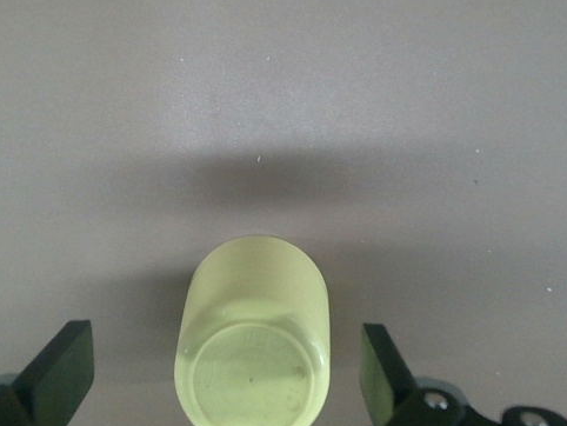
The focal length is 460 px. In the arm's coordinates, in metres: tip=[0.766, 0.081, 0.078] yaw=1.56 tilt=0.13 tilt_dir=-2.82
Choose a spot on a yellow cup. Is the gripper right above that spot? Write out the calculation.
Yellow cup: pixel (255, 350)
Where the gripper would land: (231, 334)
Gap right in the image ~ 0.008 m
Gap up in the image ~ -0.005 m
Image right, in the arm's axes = (cos(yaw), sin(yaw)) = (cos(1.56), sin(1.56)) = (0.011, 1.000)
Image up, in the arm's axes = (-sin(yaw), cos(yaw)) = (-1.000, 0.011)
Move = gap right * image right + gap up * image up = 0.008 * (0.011, 1.000) + (-0.005) * (-1.000, 0.011) = (0.005, 0.008) m
Goal = tip + move = (0.766, 0.081) + (0.005, 0.008) = (0.771, 0.089) m
Length of the move = sqrt(0.005**2 + 0.008**2) = 0.009 m
Lined up (within 0.02 m)? 0.009 < 0.02, so yes
